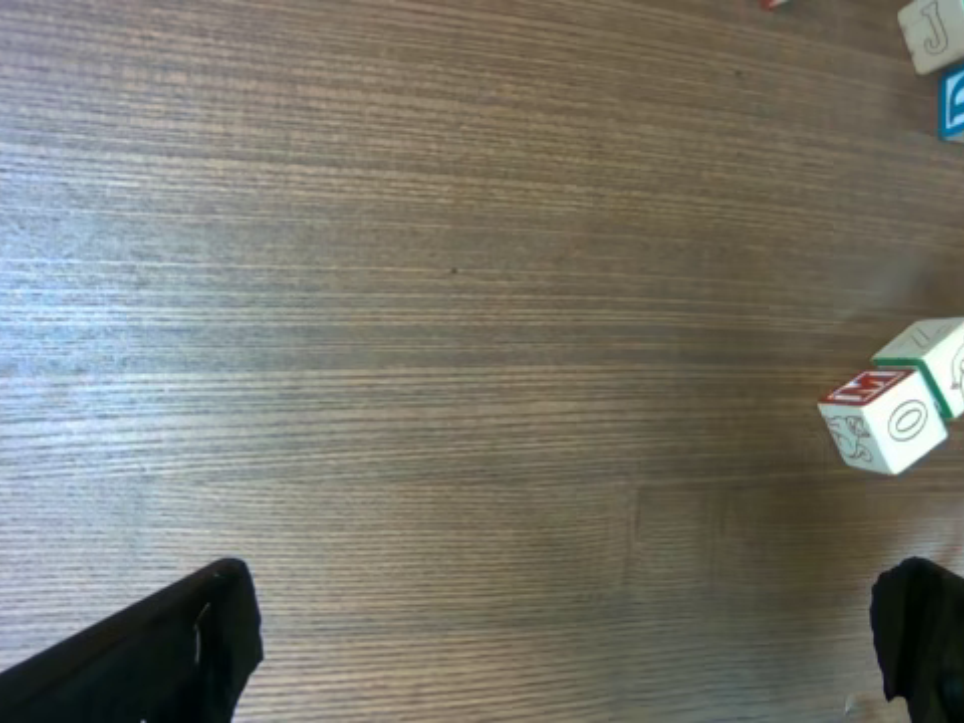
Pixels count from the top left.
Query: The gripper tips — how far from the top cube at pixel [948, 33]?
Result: 0.285 metres
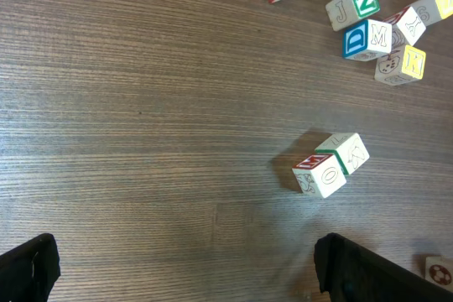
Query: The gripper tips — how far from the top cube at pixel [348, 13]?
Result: 0.282 metres
